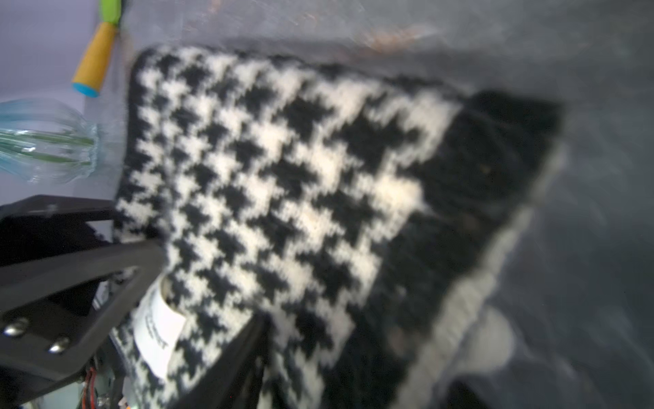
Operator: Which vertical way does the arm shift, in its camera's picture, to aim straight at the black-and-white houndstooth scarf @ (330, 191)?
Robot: up
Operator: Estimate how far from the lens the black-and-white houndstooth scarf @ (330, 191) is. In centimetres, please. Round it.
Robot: 8 cm
